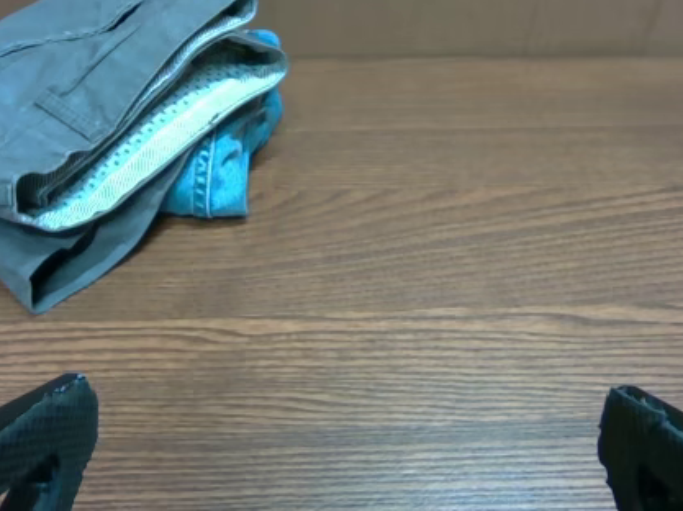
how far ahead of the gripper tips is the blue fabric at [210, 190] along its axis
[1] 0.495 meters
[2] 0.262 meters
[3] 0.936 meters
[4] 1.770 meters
2
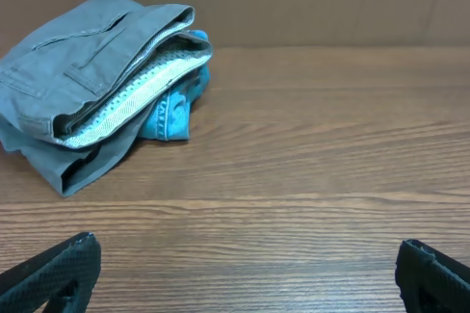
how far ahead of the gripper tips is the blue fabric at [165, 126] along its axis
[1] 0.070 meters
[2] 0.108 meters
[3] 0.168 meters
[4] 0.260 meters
4
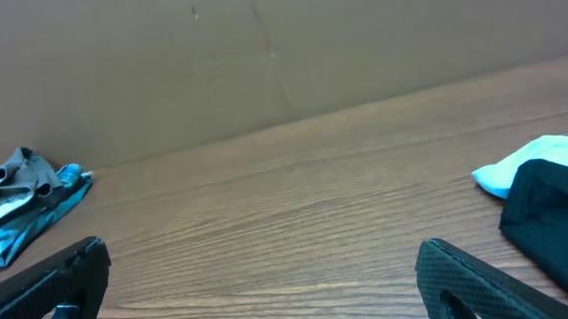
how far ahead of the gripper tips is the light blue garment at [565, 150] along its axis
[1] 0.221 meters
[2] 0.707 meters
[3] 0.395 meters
1
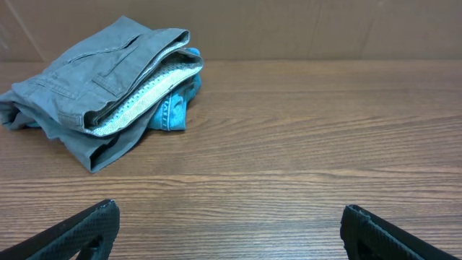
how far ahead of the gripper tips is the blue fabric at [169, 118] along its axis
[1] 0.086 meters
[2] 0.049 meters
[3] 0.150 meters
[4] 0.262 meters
4
